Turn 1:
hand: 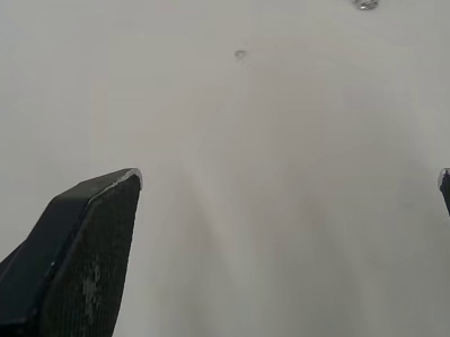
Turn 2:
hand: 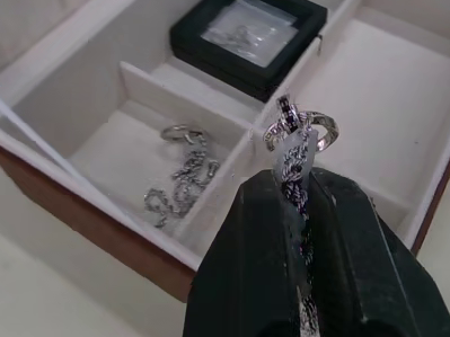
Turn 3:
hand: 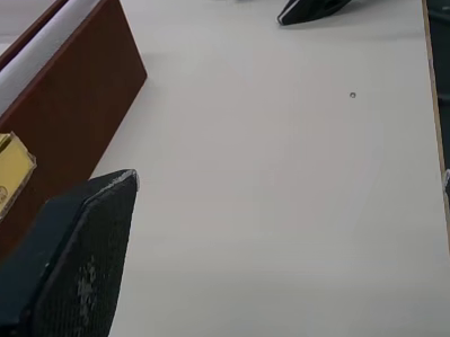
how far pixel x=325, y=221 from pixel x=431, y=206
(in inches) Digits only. 1.5
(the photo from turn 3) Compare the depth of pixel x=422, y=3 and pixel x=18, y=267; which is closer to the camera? pixel x=18, y=267
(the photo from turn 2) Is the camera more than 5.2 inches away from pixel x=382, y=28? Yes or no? Yes
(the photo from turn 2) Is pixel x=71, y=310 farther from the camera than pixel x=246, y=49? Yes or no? No
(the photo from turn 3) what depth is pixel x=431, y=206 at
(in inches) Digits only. 5.9
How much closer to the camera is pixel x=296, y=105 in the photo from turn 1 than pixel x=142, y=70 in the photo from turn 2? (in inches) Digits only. 3.3
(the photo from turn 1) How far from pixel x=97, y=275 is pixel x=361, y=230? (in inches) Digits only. 3.6
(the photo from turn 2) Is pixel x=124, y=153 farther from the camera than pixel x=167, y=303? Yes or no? Yes
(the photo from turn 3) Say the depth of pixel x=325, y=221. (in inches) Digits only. 6.2
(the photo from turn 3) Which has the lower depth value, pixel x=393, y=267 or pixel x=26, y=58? pixel x=393, y=267
